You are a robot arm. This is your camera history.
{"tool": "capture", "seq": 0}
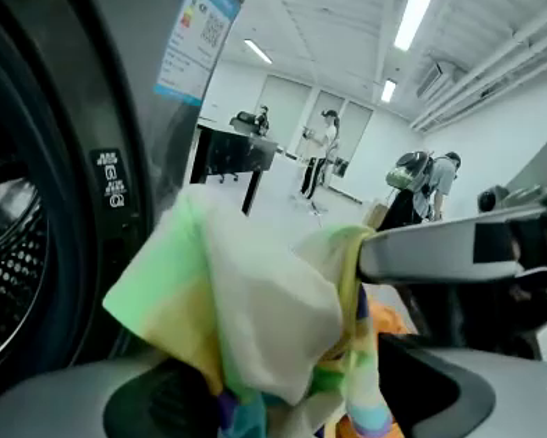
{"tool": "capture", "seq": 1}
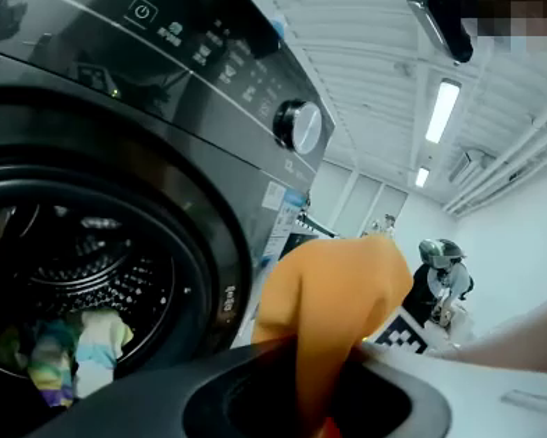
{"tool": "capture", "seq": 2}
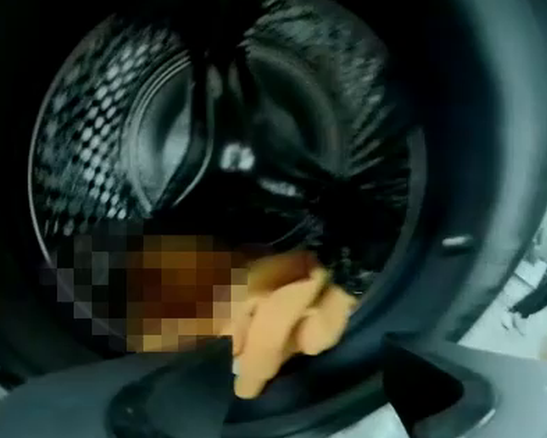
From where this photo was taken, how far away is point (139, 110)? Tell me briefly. Approximately 1.2 feet.
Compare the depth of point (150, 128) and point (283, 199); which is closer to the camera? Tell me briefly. Point (150, 128) is closer to the camera.
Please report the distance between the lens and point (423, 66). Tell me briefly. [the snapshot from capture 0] Looks like 7.2 feet.
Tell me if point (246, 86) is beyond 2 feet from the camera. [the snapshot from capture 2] no
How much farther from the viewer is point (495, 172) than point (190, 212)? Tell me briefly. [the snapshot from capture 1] Roughly 5.4 feet farther from the camera.
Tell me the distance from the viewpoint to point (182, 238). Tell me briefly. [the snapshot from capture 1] It's about 0.7 feet away.
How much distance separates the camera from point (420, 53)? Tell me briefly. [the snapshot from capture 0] Roughly 6.5 feet from the viewpoint.
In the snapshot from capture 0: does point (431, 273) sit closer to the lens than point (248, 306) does yes
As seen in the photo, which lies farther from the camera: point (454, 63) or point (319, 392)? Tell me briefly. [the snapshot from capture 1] Point (454, 63) is the more distant one.
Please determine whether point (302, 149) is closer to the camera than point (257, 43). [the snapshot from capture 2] no
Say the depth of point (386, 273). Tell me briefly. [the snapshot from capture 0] Roughly 0.2 feet.
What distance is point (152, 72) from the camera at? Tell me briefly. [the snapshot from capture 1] Depth: 0.4 feet.
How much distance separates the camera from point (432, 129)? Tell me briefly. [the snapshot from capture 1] It's roughly 6.2 feet from the lens.
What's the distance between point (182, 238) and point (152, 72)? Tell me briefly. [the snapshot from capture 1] Roughly 0.5 feet in a straight line.
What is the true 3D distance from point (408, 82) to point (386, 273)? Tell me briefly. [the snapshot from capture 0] approx 14.0 feet
